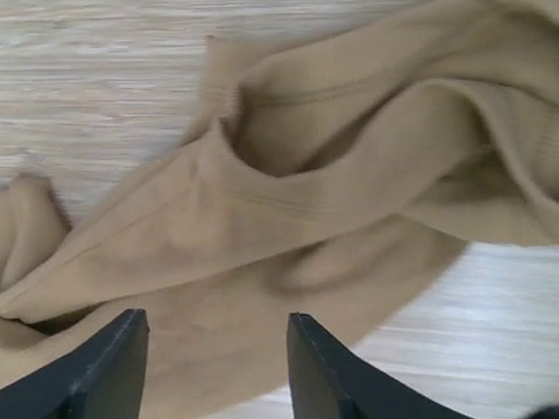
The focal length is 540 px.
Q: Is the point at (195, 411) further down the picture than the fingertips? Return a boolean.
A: True
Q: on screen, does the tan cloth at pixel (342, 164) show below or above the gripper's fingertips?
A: Above
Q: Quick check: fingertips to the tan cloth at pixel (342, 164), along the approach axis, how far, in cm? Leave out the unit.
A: 6.9
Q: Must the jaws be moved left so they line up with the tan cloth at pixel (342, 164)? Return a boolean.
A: False
